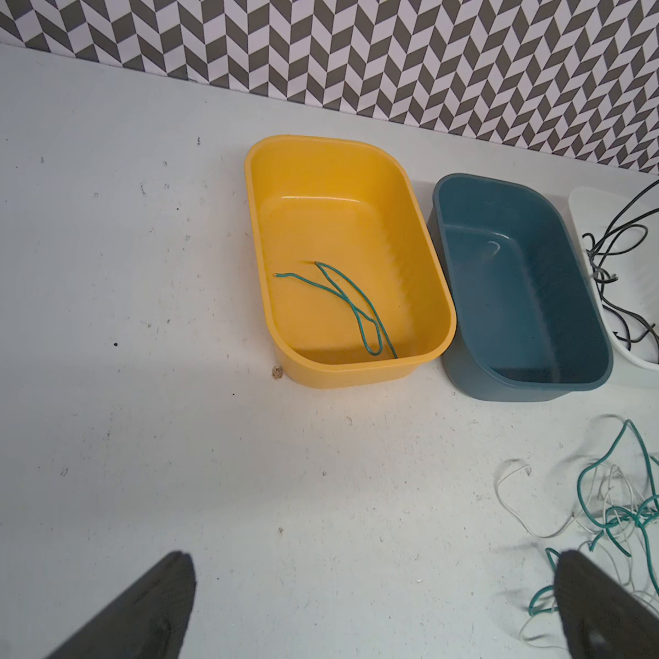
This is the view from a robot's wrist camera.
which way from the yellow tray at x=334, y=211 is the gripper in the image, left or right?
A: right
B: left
A
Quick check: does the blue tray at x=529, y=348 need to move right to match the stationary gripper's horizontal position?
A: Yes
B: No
B
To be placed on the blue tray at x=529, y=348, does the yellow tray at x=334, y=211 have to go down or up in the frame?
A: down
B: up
A
